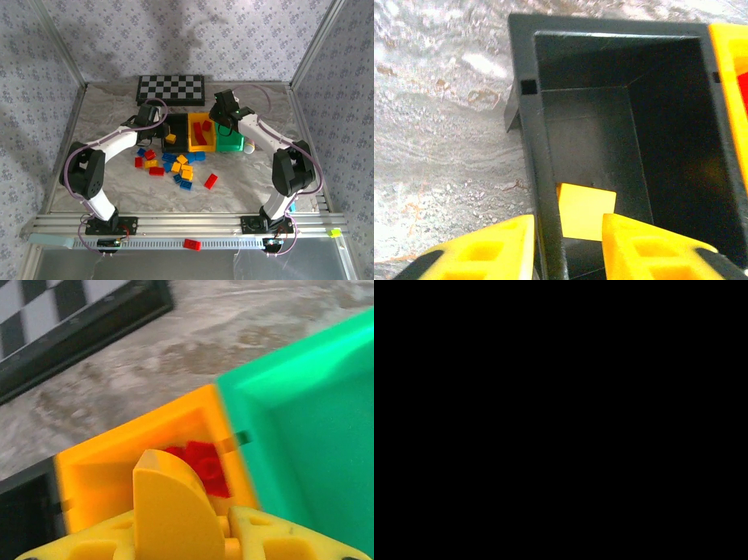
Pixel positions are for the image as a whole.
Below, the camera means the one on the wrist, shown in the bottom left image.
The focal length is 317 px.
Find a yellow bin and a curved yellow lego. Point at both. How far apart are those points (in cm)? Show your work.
Yellow bin: pixel (105, 469), depth ≈ 22.1 cm
Curved yellow lego: pixel (174, 533), depth ≈ 6.8 cm
Difference across the image ≈ 5.7 cm
Depth difference = 22.1 - 6.8 = 15.3 cm
Total distance = √(difference across the image² + depth difference²) = √(5.7² + 15.3²) = 16.3 cm
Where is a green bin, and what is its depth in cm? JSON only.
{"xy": [347, 420], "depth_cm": 20.3}
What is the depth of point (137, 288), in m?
0.248
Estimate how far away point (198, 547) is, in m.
0.068
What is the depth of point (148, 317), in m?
0.281
